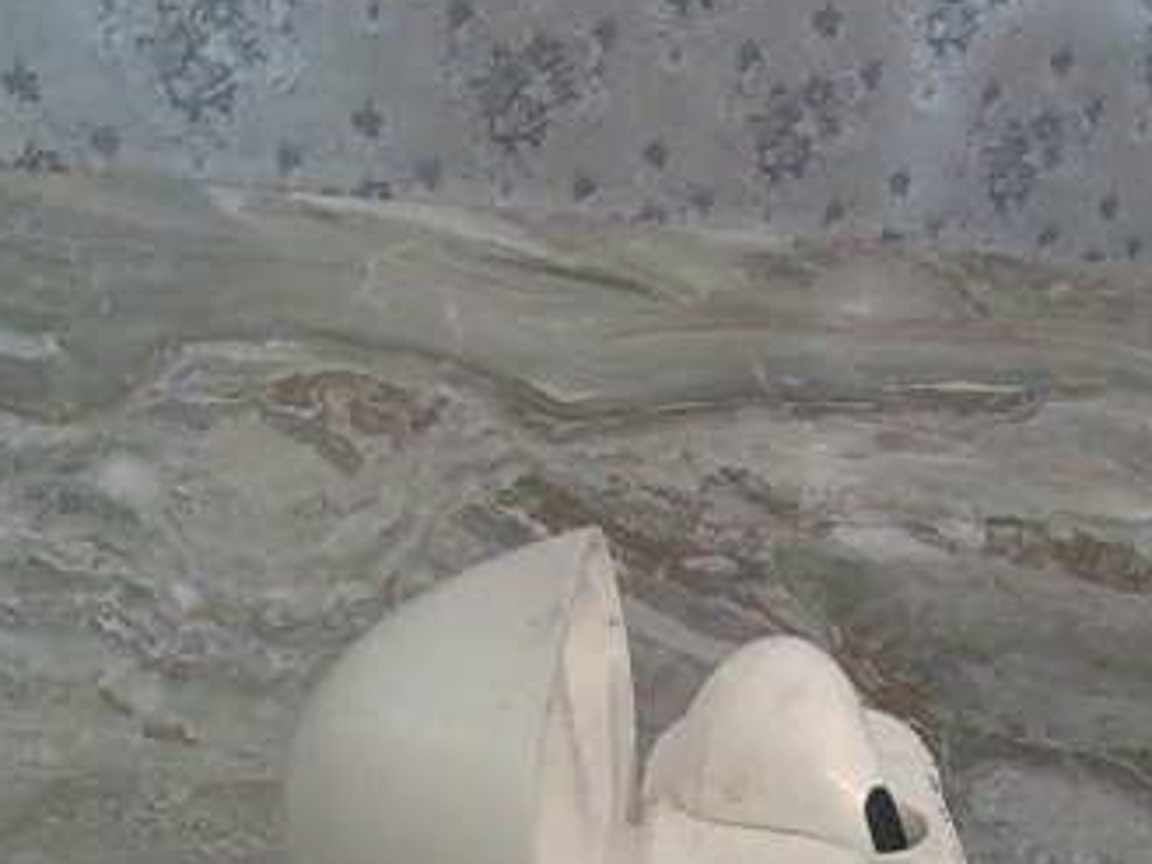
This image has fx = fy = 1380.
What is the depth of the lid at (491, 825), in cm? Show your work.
True size ≈ 1.9 cm
Opposite edges: (284, 835), (627, 820)
Apparent size = √((627 − 284)² + (835 − 820)²) = 343 px
Distance = focal length × true size / apparent size = 1380 × 1.9 / 343 = 7.6 cm
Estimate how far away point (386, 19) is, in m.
0.484
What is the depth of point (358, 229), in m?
0.484
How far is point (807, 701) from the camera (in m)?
0.090
